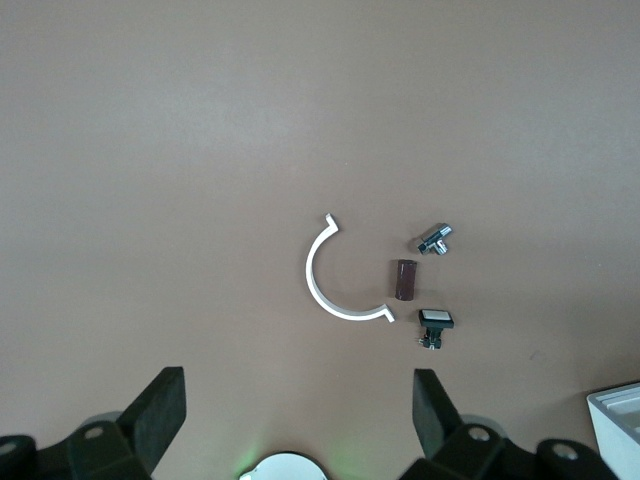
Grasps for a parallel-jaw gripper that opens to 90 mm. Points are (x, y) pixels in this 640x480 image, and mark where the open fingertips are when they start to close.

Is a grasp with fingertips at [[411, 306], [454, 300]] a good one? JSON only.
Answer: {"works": false, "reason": "misses"}

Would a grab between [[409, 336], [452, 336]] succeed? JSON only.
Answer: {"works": true}

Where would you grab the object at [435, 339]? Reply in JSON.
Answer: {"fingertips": [[412, 326], [456, 326]]}

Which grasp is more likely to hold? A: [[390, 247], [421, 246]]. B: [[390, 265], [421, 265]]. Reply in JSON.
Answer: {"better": "B", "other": "misses"}

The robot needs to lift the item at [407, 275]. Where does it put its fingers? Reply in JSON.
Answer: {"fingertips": [[390, 277], [419, 279]]}

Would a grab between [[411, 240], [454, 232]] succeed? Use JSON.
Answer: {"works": true}

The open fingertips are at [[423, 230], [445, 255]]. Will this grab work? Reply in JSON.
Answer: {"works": true}

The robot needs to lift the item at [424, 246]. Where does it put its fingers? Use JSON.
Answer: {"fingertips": [[425, 227], [446, 256]]}

